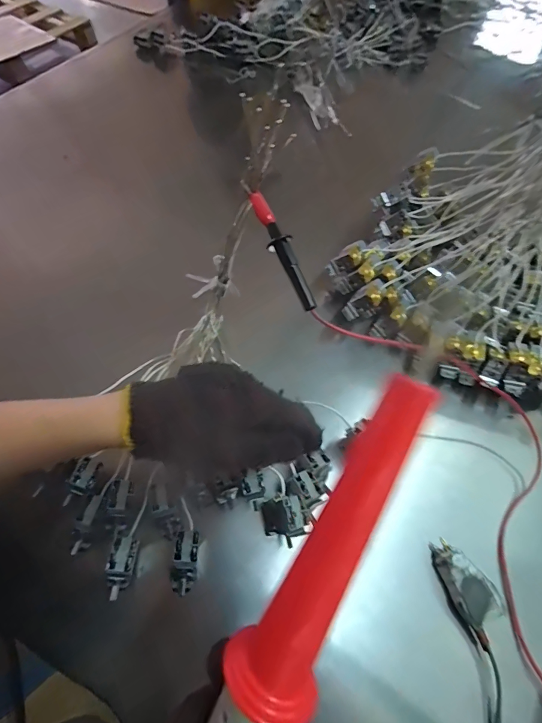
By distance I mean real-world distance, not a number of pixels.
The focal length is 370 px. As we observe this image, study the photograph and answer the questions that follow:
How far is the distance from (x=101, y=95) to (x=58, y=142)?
0.167m

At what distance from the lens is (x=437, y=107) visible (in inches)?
46.92

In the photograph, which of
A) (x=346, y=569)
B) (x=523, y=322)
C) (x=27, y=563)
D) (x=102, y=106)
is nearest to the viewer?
(x=346, y=569)

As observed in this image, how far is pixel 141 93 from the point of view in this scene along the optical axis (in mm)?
1012

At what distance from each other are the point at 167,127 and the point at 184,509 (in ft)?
3.594

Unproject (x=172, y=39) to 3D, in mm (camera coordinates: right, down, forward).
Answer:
(-246, -806, 935)

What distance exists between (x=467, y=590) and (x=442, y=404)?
235 millimetres

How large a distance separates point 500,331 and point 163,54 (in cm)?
106.5

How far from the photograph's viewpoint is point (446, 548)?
40.3cm

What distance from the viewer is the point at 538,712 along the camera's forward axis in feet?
1.189

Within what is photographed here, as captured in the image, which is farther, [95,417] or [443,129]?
[443,129]

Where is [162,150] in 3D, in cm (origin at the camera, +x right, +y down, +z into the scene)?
(-32.1, -62.7, 110.6)

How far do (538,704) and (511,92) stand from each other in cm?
142.0

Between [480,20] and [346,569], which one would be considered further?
[480,20]

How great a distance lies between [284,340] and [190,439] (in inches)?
14.55

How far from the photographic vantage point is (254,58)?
3.077ft

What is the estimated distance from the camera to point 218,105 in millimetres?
1046

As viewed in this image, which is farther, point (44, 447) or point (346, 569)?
point (44, 447)

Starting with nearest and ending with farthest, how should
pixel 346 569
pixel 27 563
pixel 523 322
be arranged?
pixel 346 569
pixel 27 563
pixel 523 322

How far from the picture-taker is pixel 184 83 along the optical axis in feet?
3.340

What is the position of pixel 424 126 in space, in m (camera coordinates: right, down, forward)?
(0.508, -0.777, 1.232)

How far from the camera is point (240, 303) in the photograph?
0.631 meters

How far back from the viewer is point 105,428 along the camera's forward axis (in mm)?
305
